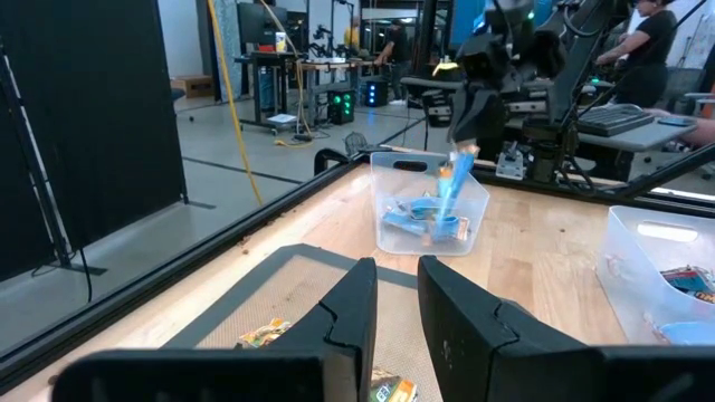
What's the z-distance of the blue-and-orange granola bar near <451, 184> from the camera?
46.5 centimetres

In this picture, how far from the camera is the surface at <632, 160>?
87.6 centimetres

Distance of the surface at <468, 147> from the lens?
45.9 centimetres

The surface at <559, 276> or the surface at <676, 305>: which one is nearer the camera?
the surface at <676, 305>

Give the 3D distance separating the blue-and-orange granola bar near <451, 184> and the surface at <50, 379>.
42.9 centimetres

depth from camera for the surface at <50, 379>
26.5 centimetres

